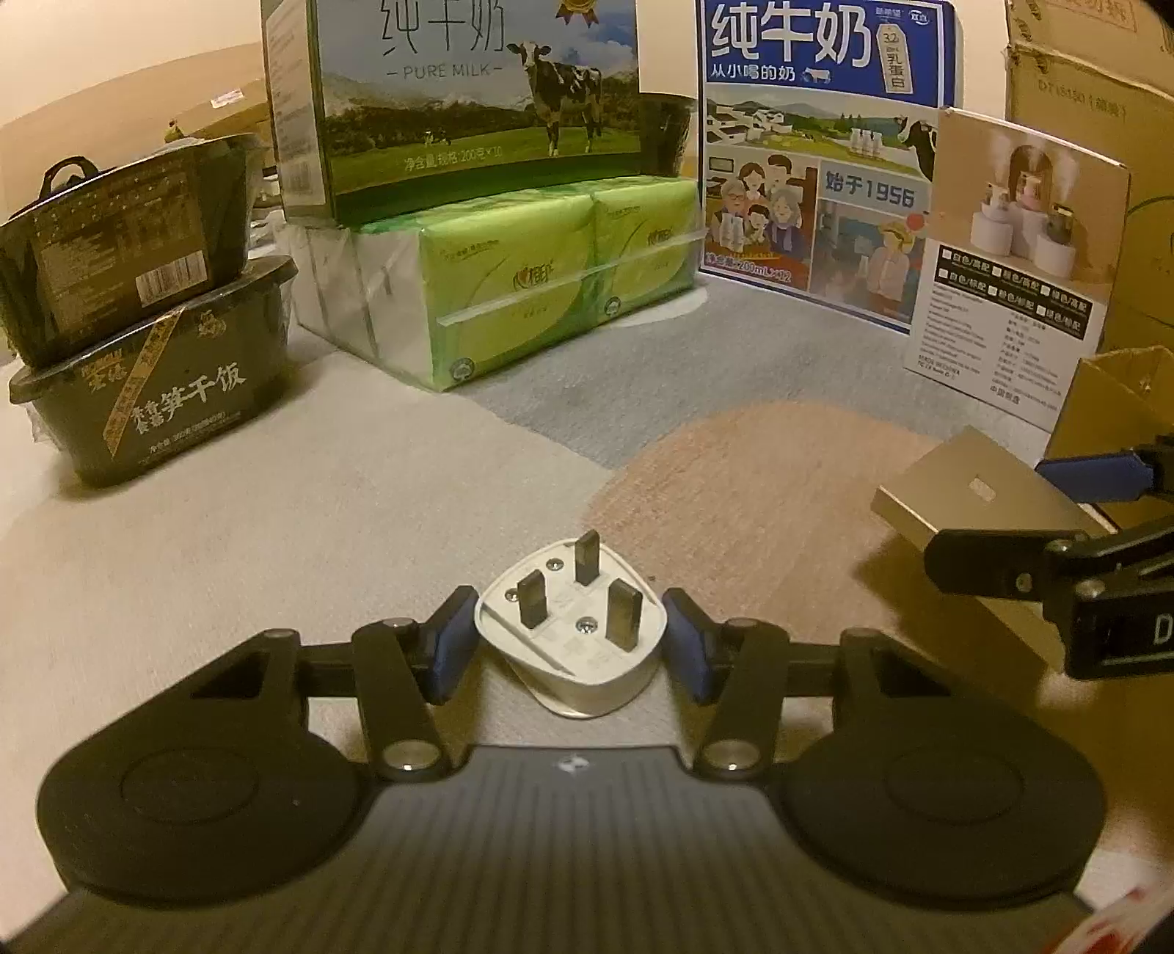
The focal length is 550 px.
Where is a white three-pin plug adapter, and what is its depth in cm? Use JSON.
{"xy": [571, 632], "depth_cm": 13.5}
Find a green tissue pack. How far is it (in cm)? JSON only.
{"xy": [513, 278], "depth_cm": 29.0}
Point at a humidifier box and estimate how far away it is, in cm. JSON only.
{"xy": [1020, 250], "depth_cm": 22.0}
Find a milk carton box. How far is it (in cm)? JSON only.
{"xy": [469, 95], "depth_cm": 28.3}
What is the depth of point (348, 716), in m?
0.13
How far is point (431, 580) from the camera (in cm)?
18.4
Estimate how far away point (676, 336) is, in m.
0.35
